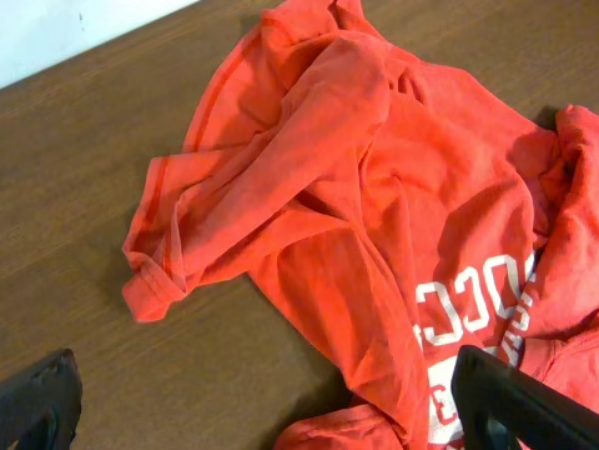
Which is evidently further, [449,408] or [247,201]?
[449,408]

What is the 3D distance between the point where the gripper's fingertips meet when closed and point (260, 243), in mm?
206

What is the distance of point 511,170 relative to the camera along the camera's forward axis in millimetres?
348

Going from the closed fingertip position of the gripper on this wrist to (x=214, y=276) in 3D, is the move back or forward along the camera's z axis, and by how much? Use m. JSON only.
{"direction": "forward", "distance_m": 0.208}

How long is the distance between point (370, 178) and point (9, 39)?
30.2 centimetres

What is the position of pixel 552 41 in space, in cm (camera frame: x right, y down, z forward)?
(25.6, -18.6, 42.9)

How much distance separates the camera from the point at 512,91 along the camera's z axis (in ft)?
1.33

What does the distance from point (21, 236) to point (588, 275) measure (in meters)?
0.45

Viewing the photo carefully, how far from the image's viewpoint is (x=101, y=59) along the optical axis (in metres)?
0.34

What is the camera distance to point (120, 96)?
13.36 inches

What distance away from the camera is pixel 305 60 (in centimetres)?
34.8

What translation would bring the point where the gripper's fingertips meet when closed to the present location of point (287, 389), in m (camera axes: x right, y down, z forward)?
(-0.001, 0.091, 0.212)

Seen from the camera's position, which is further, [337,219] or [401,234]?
[401,234]

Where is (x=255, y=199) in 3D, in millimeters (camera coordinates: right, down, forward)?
(-32, -18, 291)

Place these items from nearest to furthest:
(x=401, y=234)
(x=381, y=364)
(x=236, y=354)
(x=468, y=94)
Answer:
(x=381, y=364) → (x=236, y=354) → (x=401, y=234) → (x=468, y=94)

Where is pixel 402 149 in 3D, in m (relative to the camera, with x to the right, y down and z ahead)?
(0.085, -0.063, 0.346)

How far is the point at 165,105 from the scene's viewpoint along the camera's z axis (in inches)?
13.56

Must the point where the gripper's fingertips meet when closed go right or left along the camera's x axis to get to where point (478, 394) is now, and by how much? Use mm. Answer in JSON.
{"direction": "right", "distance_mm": 46}

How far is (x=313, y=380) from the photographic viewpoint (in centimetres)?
31.1

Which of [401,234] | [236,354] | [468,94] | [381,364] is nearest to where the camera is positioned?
[381,364]

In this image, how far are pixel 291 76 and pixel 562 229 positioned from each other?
0.26 m

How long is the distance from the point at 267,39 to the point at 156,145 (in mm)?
133

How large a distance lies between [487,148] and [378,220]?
0.360 feet

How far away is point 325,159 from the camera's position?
29.8cm

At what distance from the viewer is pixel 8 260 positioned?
29.3 centimetres

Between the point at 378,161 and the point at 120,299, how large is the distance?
0.23 m

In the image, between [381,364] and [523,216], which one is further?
[523,216]
